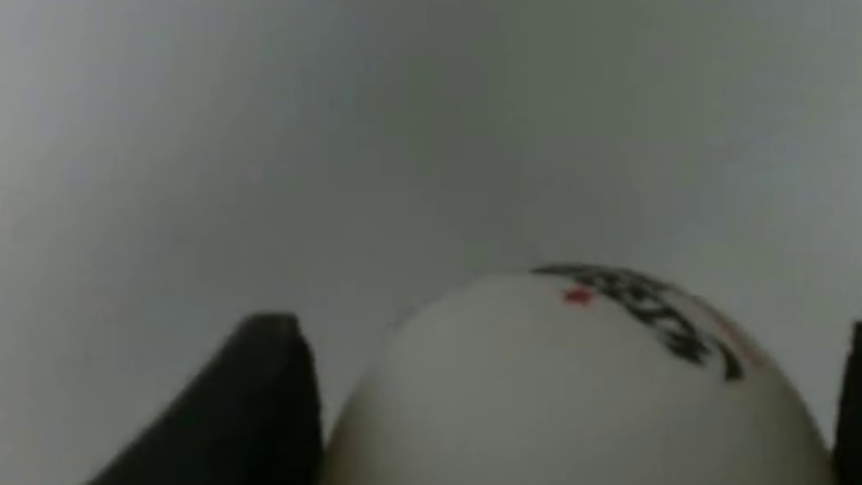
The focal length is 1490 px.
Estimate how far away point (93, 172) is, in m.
0.15
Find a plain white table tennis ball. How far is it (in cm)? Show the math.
Location: (580, 470)
Opposite edges: (327, 452), (826, 452)
Apparent span = 826 − 327 = 499 px
Physical span ≈ 3.5 cm
Depth = focal length × physical span / apparent span = 1490 × 3.5 / 499 = 10.5 cm
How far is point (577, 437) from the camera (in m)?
0.10
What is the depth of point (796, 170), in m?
0.17
